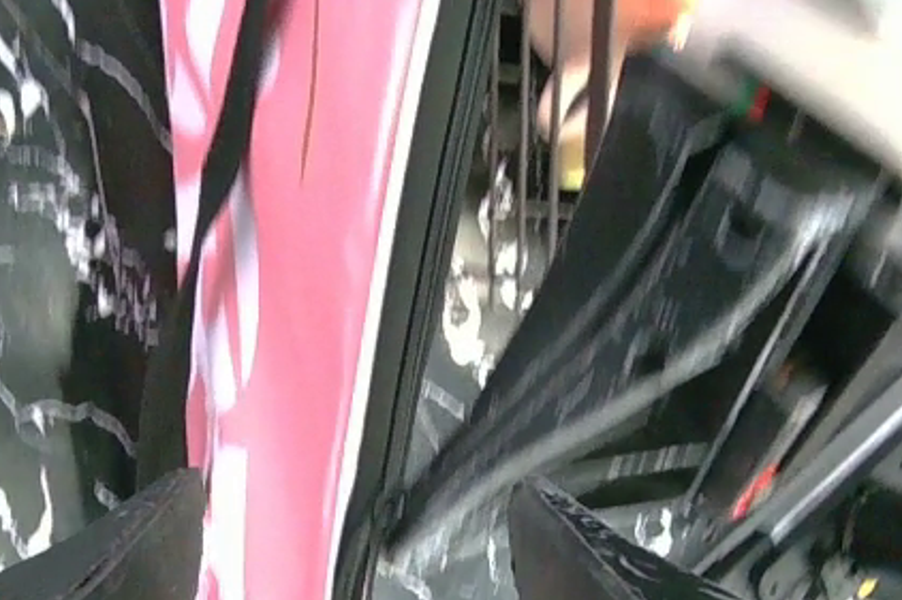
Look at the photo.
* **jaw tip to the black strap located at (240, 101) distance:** 123 mm
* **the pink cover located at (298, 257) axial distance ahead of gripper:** 75 mm
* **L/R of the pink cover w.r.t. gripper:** Left
